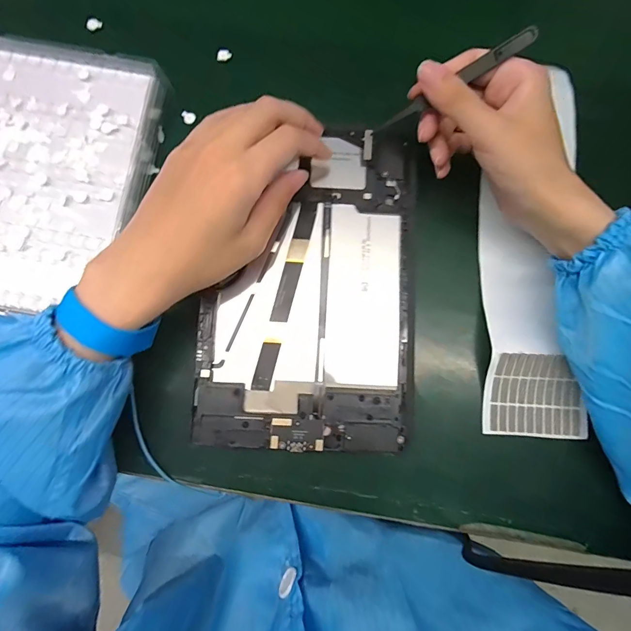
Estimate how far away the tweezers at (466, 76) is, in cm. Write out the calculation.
Edge pixels: (377, 133), (538, 29)
Actual span parallel to the image plane ≈ 12.9 cm
Span in pixels = √((538 − 377)² + (133 − 29)²) = 192 px
Focal length ≈ 380 px
Depth = focal length × actual span ÷ span in pixels = 380 × 12.9 ÷ 192 = 25.5 cm
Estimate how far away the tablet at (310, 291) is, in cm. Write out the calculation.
Edge pixels: (331, 130), (333, 452)
Actual span parallel to the image plane ≈ 23.8 cm
Span in pixels = √((333 − 331)² + (452 − 130)²) = 322 px
Depth = focal length × actual span ÷ span in pixels = 380 × 23.8 ÷ 322 = 28.1 cm
